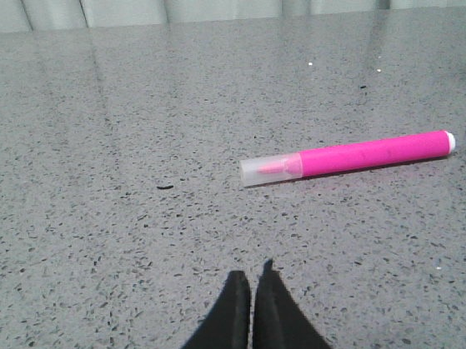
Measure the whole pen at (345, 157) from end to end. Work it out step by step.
Actual size ≈ 12.9 cm
Opposite edges: (241, 174), (455, 141)
Size in pixels = sqrt((455 - 241)^2 + (174 - 141)^2) = 217 px
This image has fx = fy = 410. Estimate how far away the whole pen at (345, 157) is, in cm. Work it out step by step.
Depth = focal length * actual size / size in pixels = 410 * 12.9 / 217 = 24.4 cm
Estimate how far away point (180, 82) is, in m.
0.383
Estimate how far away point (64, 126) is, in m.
0.314
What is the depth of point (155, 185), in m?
0.241
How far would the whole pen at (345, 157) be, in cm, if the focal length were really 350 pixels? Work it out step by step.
Depth = focal length * actual size / size in pixels = 350 * 12.9 / 217 = 20.8 cm
